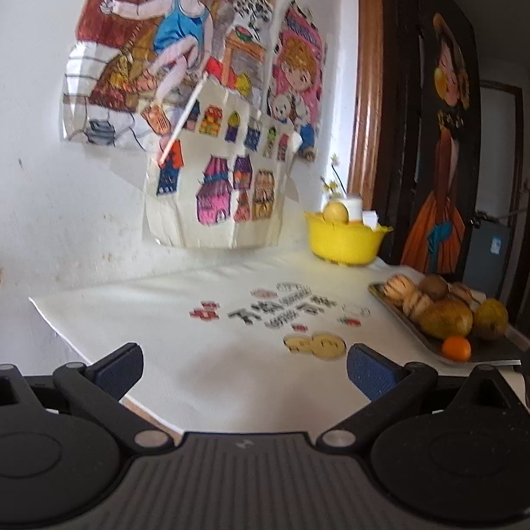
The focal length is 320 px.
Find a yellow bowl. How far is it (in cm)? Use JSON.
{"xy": [353, 243], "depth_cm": 66.1}
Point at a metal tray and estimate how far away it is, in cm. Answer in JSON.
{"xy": [501, 351], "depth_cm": 29.9}
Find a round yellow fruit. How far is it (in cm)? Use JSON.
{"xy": [333, 211], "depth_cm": 64.8}
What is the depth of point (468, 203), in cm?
128.2
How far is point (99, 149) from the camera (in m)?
0.330
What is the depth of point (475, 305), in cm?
44.3
